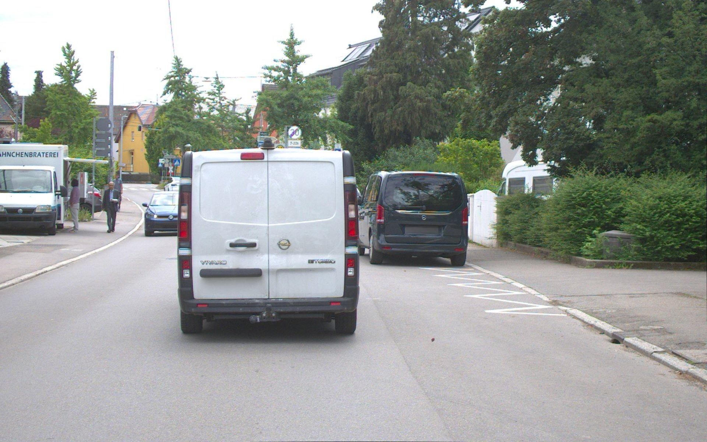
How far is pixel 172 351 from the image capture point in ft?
38.6

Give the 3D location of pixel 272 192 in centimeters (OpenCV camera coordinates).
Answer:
(-76, -24, 1219)

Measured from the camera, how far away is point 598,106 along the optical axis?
2644 centimetres

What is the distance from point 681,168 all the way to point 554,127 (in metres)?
3.03

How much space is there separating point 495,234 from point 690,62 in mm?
9815

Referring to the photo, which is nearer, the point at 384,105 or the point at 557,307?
the point at 557,307

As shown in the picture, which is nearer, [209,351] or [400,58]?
[209,351]

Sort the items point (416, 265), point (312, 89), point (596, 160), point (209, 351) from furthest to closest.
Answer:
point (312, 89) → point (596, 160) → point (416, 265) → point (209, 351)

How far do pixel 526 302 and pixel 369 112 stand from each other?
147 feet

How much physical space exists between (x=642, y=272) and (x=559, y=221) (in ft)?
12.1

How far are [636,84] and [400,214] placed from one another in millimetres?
6352

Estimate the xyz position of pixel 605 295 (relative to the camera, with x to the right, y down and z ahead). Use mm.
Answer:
(3710, 1146, 18390)

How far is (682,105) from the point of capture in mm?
26726

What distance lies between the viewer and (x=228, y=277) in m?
12.1

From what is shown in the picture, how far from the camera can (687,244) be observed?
77.1 feet

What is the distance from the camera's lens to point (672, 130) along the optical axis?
25788mm

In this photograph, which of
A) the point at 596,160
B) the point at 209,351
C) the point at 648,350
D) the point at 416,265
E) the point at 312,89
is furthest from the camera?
the point at 312,89

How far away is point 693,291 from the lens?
18.6 m

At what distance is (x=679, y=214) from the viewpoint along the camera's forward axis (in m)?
23.5

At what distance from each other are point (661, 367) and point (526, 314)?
4.35 m

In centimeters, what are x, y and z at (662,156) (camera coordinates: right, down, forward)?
(672, -129, 2721)

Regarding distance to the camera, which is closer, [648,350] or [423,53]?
[648,350]

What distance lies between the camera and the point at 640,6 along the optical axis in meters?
27.4
